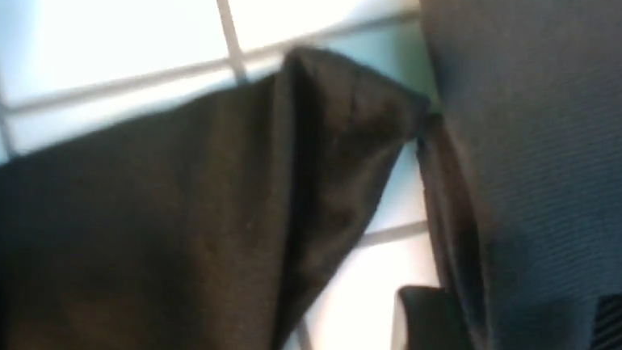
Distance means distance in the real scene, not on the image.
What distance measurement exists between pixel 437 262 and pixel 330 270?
21 millimetres

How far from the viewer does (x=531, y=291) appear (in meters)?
0.129

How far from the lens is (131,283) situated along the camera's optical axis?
0.427 ft

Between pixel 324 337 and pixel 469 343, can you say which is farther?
pixel 324 337

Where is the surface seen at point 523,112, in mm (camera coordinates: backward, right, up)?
(-129, 37, 11)

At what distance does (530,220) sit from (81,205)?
79 millimetres

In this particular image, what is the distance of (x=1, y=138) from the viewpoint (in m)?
0.133

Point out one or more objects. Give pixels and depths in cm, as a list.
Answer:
- ribbed sleeve cuff (582, 136): 12.9 cm

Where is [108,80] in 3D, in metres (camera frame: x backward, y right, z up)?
(-0.134, -0.038, 0.018)

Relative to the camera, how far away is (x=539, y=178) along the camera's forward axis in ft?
0.422

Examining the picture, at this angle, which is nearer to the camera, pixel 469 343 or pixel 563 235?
pixel 469 343

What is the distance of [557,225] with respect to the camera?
12.9 cm

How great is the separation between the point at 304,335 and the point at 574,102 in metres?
0.063

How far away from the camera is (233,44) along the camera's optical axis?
135 millimetres

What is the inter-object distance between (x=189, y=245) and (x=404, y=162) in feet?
0.140

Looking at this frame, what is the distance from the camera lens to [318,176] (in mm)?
124

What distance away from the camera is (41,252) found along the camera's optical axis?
0.130 metres

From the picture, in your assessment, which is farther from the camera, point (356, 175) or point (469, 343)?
point (356, 175)
